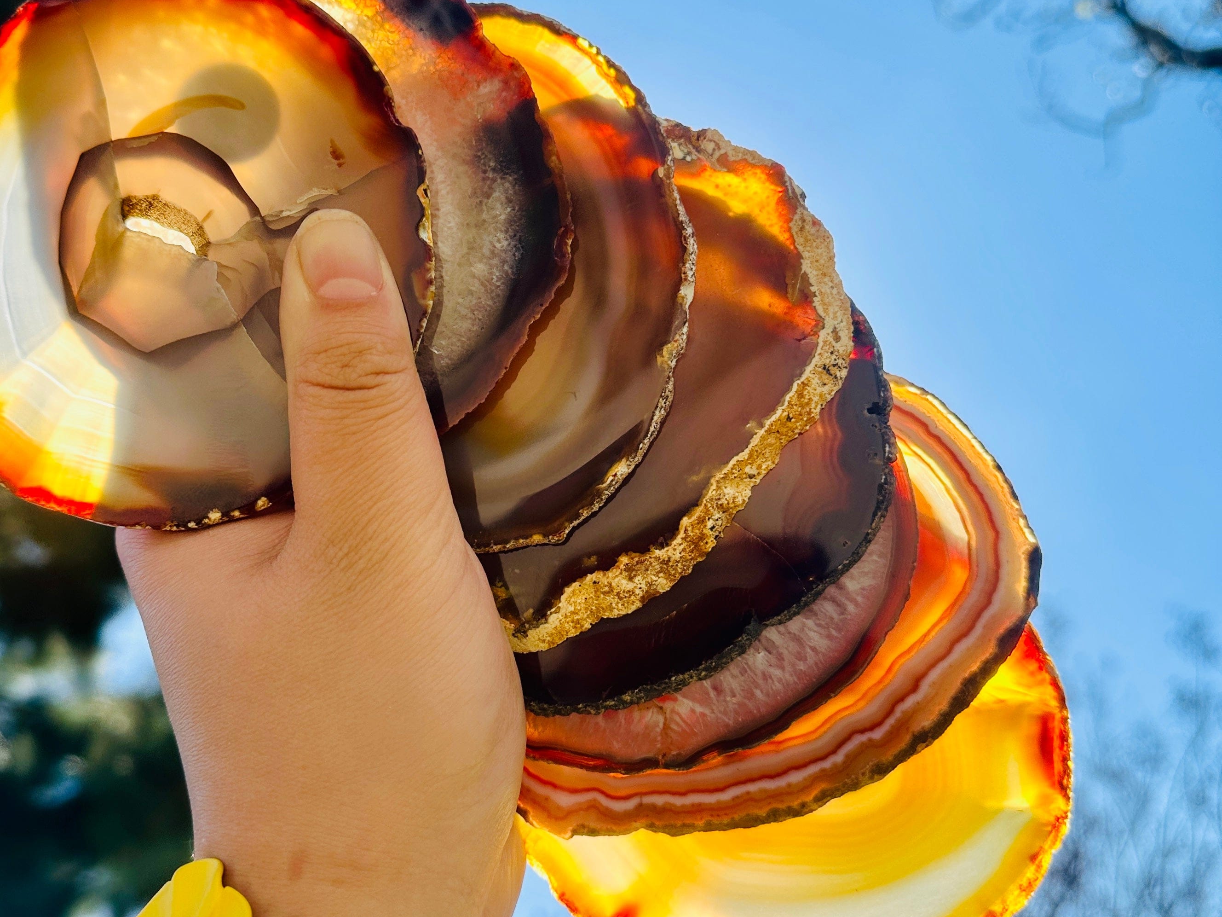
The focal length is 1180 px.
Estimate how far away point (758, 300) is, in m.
0.216
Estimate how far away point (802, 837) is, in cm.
28.4
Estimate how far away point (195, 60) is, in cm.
19.1
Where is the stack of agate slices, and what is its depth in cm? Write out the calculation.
Position in the image: (566, 403)
Edges: (14, 19), (1050, 854)
Apparent size = sqrt((1050 - 14)^2 + (854 - 19)^2) = 1331 px
Real size ≈ 23.1 cm
Depth = focal length * real size / apparent size = 1180 * 23.1 / 1331 = 20.5 cm
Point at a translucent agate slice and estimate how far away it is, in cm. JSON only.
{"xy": [123, 243], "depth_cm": 19.8}
